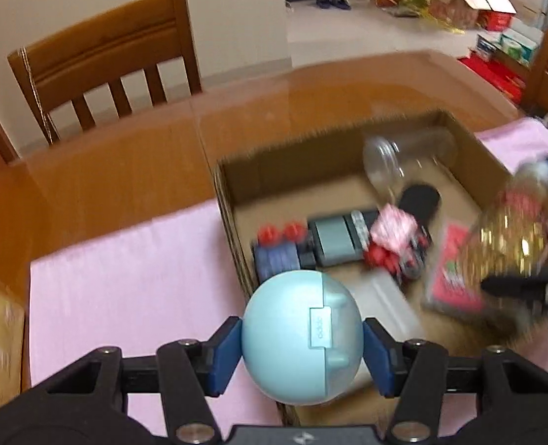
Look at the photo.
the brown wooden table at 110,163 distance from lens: 46.2 centimetres.
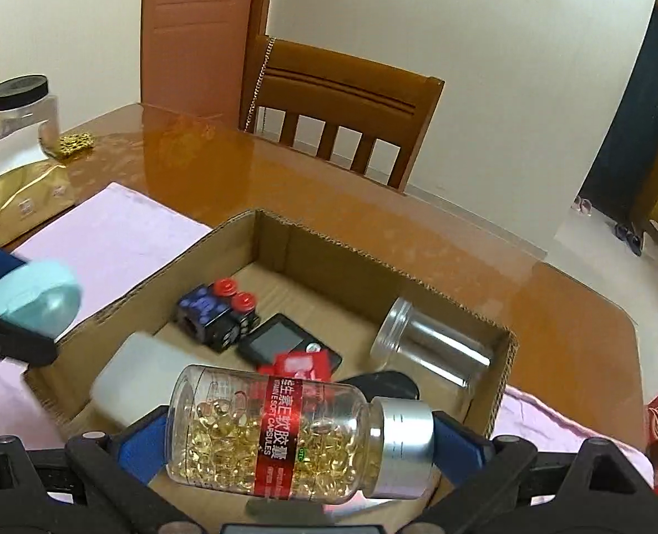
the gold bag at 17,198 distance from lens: 36.4 centimetres.
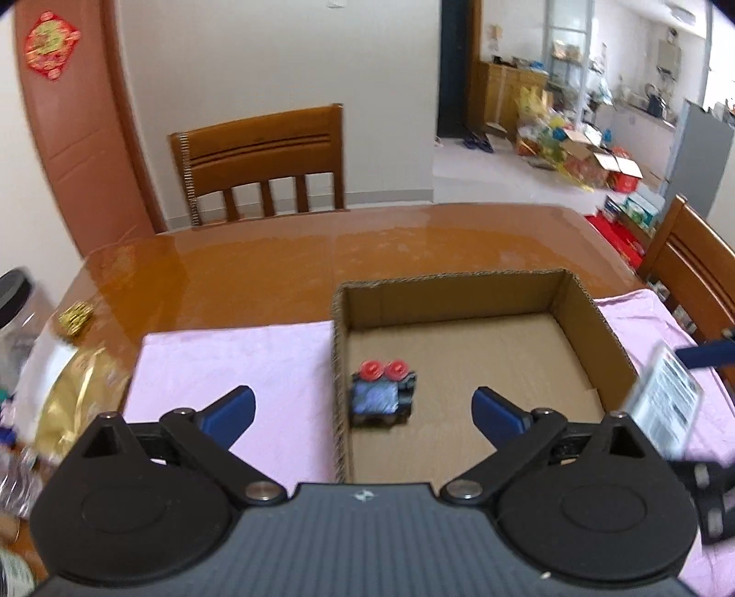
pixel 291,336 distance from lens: 36.0 centimetres.
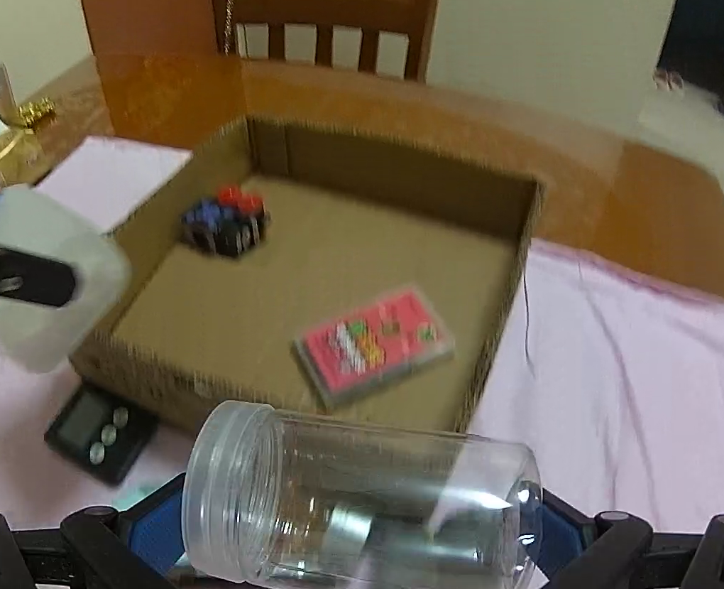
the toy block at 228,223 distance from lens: 37.9 centimetres.
